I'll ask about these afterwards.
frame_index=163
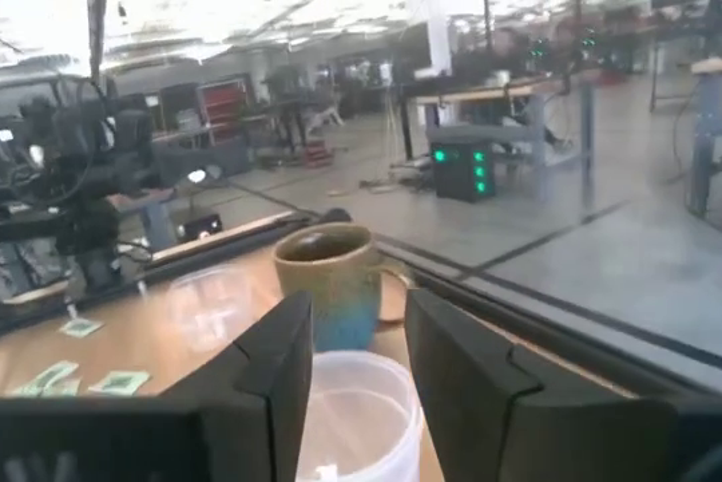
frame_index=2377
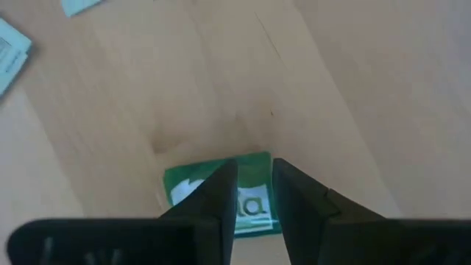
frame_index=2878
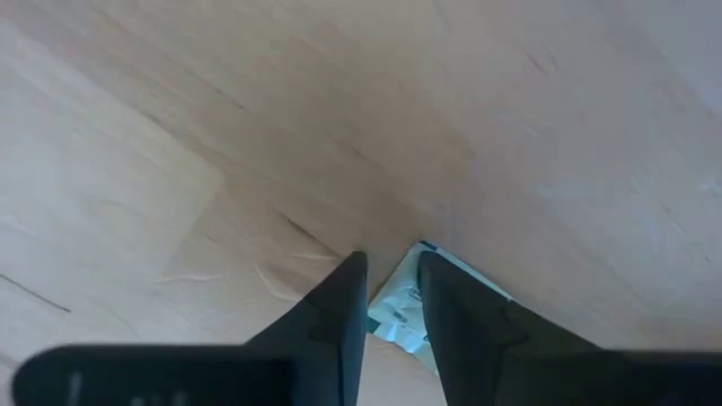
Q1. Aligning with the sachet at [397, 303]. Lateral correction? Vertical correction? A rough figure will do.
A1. Right by 0 cm and down by 1 cm

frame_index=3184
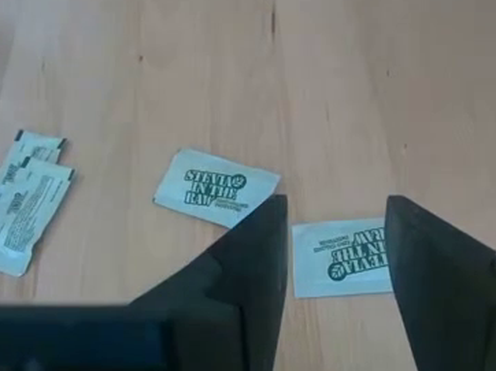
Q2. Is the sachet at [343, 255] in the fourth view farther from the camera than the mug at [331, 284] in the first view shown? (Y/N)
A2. N

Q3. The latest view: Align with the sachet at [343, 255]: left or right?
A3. Right

